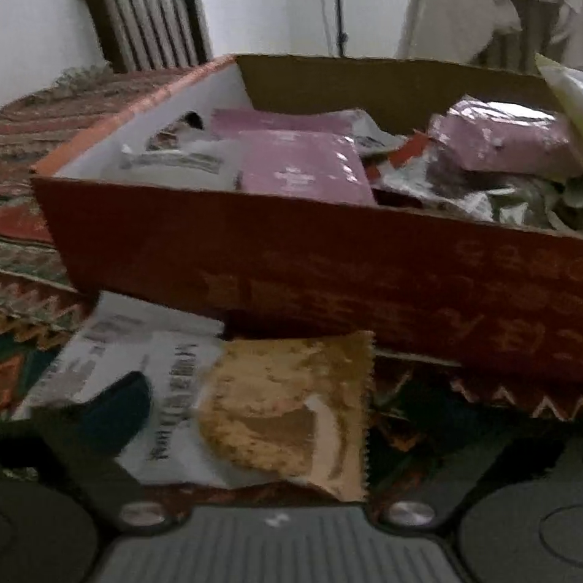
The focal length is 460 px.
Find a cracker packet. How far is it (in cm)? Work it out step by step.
Pixel: (282, 406)
Opposite edges: (196, 407), (367, 417)
Size in pixels = sqrt((367 - 196)^2 + (417 - 407)^2) = 171 px
Actual size ≈ 5.1 cm
Distance = focal length * actual size / size in pixels = 460 * 5.1 / 171 = 13.7 cm
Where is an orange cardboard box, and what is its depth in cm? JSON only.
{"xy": [480, 295], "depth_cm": 13.6}
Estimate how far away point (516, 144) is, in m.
0.160
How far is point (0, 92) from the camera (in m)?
0.610
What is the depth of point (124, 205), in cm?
16.5
